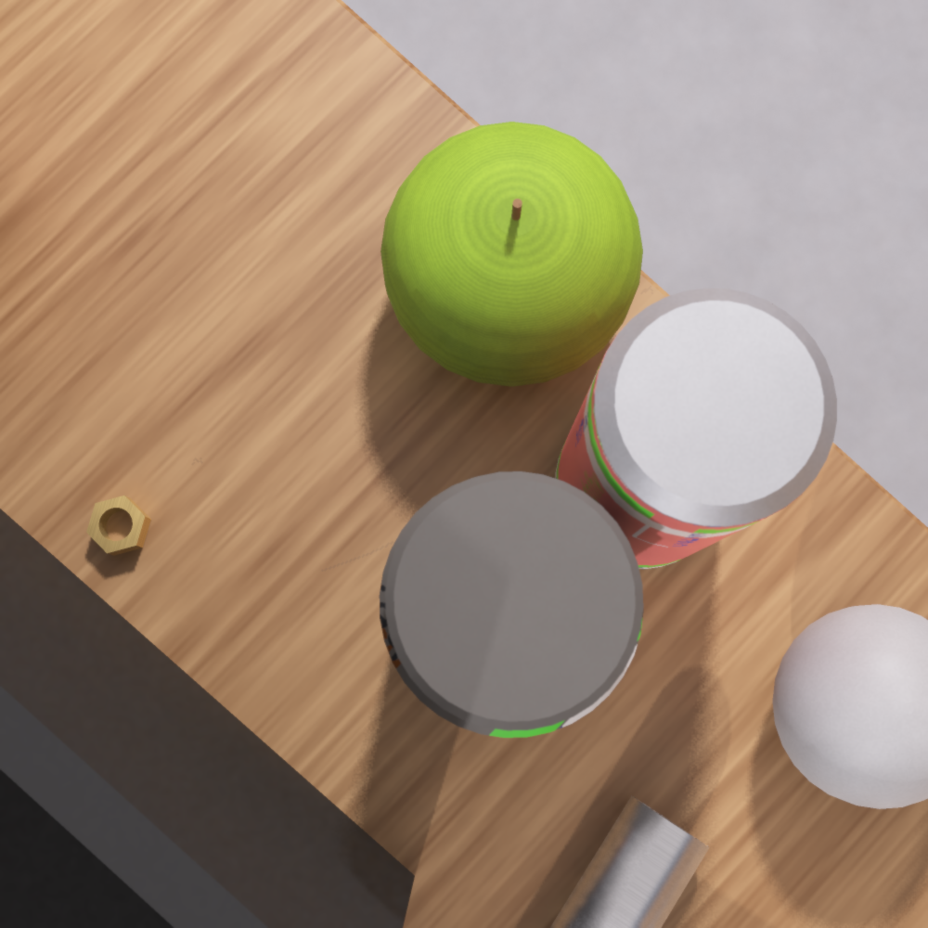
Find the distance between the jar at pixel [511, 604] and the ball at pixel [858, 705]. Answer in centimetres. roughly 12.2 centimeters
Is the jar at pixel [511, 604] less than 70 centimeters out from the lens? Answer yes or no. yes
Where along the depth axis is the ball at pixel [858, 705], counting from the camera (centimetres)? I'd say 35.4 centimeters.
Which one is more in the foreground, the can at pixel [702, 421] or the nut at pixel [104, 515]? The can sits closer.
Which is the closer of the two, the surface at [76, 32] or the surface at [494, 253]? The surface at [494, 253] is nearer the lens.
